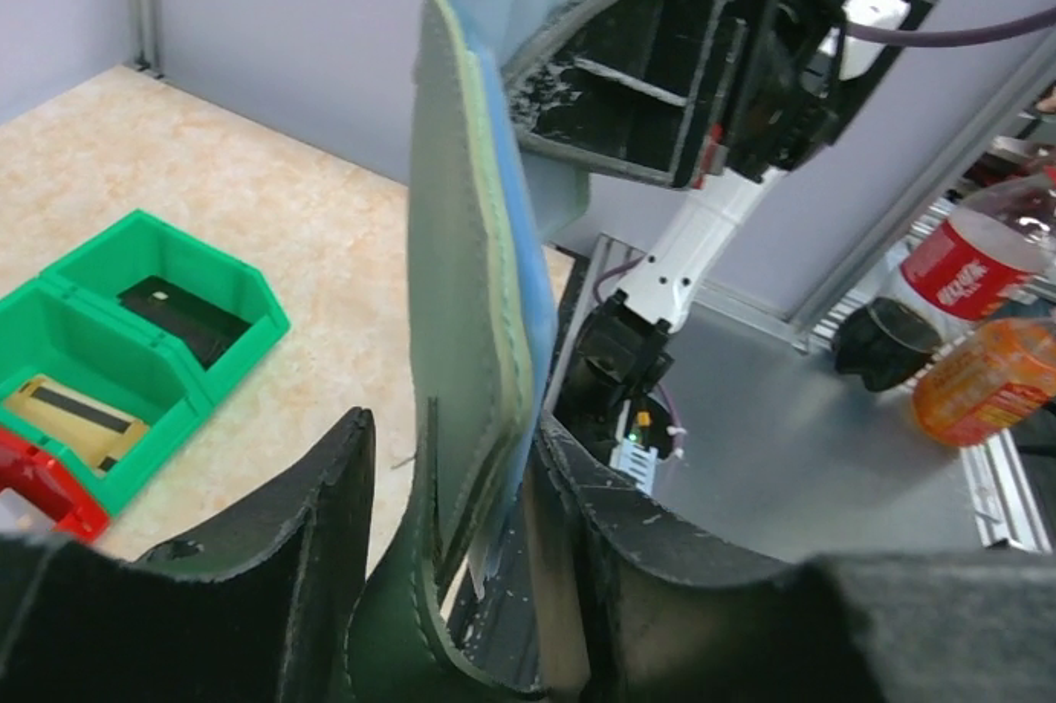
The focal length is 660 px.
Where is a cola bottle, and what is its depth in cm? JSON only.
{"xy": [992, 245], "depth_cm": 68.9}
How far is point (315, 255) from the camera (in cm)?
76.7
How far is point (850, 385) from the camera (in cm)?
84.9
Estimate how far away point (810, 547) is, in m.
0.660
